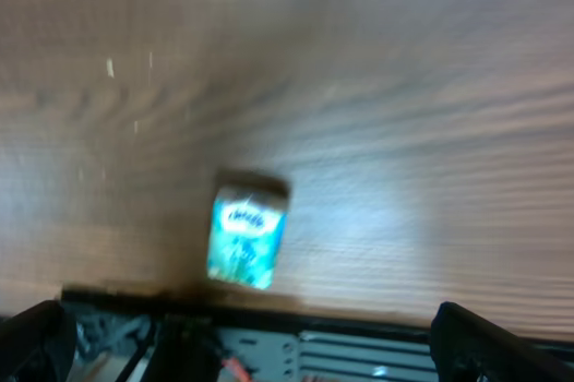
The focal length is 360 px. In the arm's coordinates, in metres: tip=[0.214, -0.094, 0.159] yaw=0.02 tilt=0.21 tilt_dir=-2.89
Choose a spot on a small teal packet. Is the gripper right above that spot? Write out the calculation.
Small teal packet: pixel (250, 212)
Spot straight below the gripper: (288, 131)
Gap right in the image ≈ -0.021 m
Gap up in the image ≈ -0.051 m
Image right, in the arm's axes = (cos(yaw), sin(yaw)) = (cos(0.02), sin(0.02)) = (1.000, 0.020)
Image up, in the arm's axes = (-sin(yaw), cos(yaw)) = (-0.020, 1.000)
Move = gap right × image right + gap up × image up = -0.021 × (1.000, 0.020) + (-0.051) × (-0.020, 1.000) = (-0.020, -0.051) m
New position = tip + move = (0.214, -0.094) + (-0.020, -0.051) = (0.194, -0.145) m
Length of the move = √((-0.020)² + (-0.051)²) = 0.055 m
Lined up (within 0.02 m)? 0.055 ≥ 0.02, so no
